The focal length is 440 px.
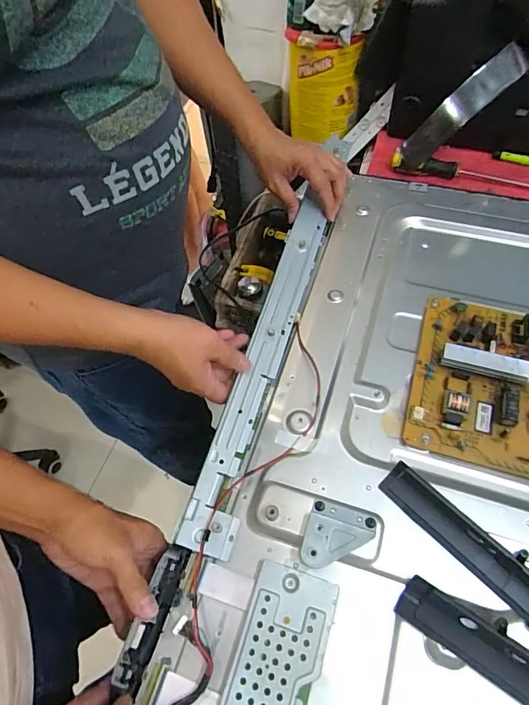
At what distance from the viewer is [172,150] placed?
0.46 metres

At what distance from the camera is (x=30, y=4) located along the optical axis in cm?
30.6

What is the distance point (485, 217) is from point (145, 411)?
0.57m

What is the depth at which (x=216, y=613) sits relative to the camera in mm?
377

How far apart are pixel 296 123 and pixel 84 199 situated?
20.46 inches

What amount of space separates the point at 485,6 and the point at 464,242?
29.1 centimetres

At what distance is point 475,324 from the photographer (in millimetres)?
494

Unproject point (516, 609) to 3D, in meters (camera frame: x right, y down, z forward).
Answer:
(0.208, 0.211, 0.363)

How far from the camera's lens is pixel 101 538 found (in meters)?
0.36

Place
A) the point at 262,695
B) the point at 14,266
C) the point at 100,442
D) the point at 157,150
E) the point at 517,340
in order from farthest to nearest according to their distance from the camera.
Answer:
the point at 100,442, the point at 517,340, the point at 157,150, the point at 14,266, the point at 262,695

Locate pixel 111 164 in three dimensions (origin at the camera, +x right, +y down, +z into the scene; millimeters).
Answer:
(-142, -174, 409)

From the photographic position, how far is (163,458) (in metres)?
0.86

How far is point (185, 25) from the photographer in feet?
1.68

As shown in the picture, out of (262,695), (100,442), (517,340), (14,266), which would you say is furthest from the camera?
(100,442)

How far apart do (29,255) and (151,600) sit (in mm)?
328

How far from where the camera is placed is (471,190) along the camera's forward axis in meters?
0.64

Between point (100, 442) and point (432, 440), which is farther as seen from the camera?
point (100, 442)

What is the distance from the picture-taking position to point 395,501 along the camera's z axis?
1.349 ft

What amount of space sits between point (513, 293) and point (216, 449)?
393mm

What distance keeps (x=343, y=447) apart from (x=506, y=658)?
8.12 inches

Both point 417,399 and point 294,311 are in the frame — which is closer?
point 417,399

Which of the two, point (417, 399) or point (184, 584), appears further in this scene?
point (417, 399)

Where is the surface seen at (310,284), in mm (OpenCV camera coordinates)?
(57, -85, 555)
